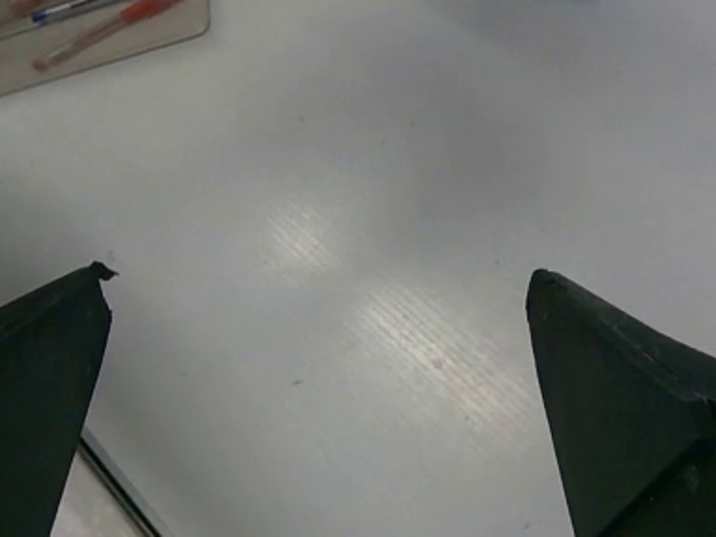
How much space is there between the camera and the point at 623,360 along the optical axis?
0.10m

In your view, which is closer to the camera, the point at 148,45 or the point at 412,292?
the point at 412,292

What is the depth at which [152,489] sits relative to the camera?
437mm

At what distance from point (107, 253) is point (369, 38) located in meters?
0.23

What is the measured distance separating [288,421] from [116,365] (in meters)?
0.12

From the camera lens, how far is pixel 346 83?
19.52 inches

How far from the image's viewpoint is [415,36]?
0.49 m

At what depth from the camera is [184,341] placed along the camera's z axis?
18.25 inches

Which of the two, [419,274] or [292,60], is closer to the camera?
[419,274]

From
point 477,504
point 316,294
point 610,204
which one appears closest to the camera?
point 477,504

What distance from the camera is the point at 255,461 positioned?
1.400ft

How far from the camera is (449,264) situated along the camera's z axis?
43.5cm

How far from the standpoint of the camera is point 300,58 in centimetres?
51.3

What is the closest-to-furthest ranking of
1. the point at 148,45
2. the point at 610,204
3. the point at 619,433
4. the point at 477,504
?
1. the point at 619,433
2. the point at 477,504
3. the point at 610,204
4. the point at 148,45

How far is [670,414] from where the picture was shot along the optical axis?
0.284ft

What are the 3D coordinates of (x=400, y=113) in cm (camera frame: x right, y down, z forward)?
(2.8, -10.2, 47.7)

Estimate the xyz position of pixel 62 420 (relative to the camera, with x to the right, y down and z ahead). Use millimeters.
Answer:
(-51, 26, 129)

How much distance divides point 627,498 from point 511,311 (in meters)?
0.32

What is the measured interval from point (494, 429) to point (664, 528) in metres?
0.32

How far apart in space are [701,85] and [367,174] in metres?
0.21

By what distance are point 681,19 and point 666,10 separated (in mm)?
11

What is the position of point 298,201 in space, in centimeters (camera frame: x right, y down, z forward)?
(-3.9, -4.4, 47.5)
